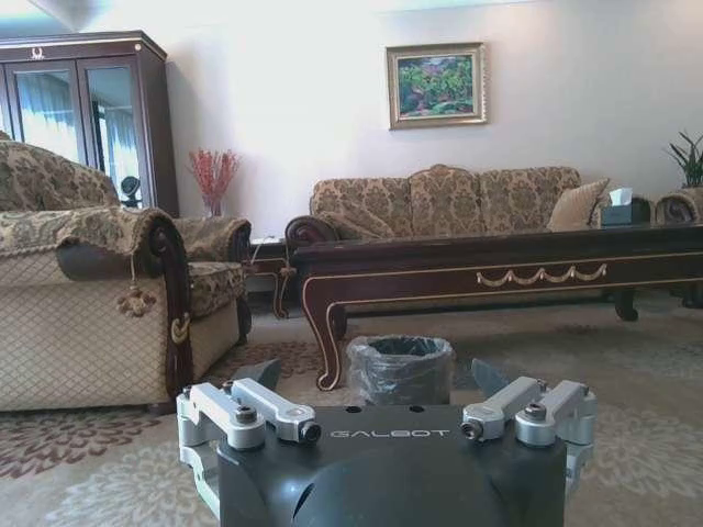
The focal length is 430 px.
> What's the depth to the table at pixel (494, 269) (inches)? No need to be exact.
58 in
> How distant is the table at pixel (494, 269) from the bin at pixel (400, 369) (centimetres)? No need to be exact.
68 cm
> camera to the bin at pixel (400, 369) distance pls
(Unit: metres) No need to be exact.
0.96 m
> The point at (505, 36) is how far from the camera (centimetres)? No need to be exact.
342 cm
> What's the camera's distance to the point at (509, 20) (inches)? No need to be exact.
134 in
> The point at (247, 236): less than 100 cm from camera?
No
